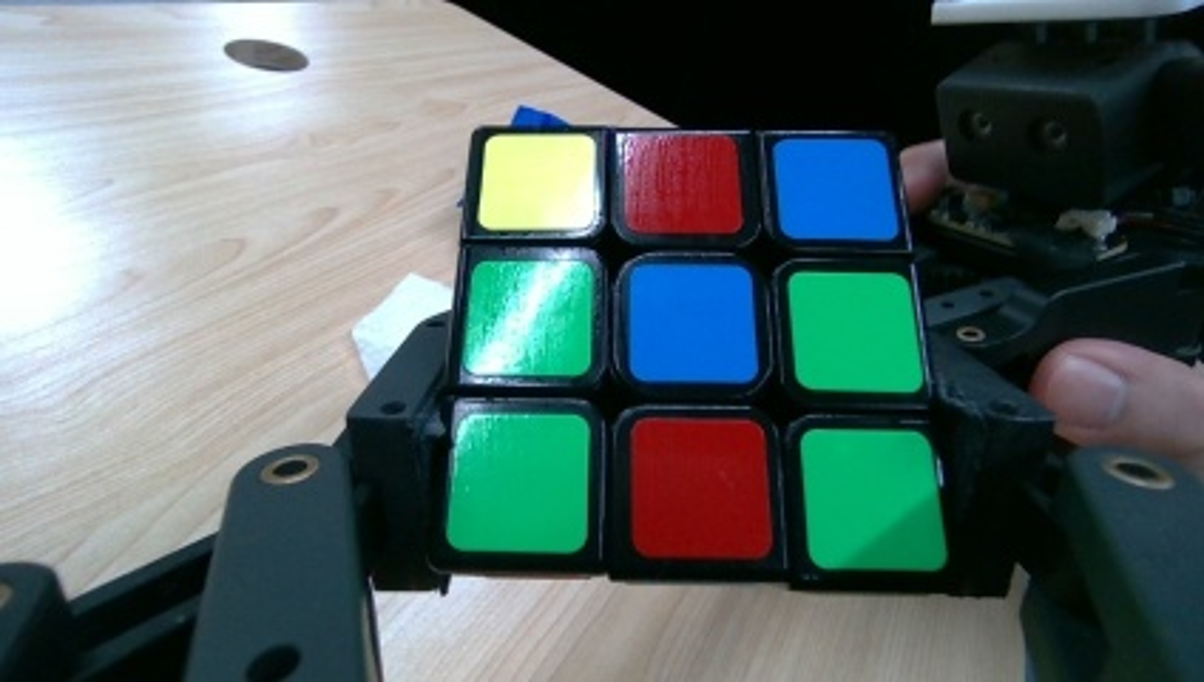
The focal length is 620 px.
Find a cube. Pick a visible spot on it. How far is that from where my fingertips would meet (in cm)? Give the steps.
Where the fingertips would meet: at (656, 351), depth ~ 11.2 cm
Cube: at (688, 348), depth ~ 7.9 cm
Ahead = object depth - fingertip depth = 7.9 - 11.2 = -3.3 cm
Right of the fingertips ~ 0.1 cm
Down from the fingertips ~ -0.1 cm
Straight-line distance = sqrt(ahead**2 + right**2 + down**2) = sqrt((-3.3)**2 + 0.1**2 + (-0.1)**2) = 3.3 cm
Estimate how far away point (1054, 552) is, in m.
0.066
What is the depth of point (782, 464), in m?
0.074
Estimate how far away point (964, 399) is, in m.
0.074
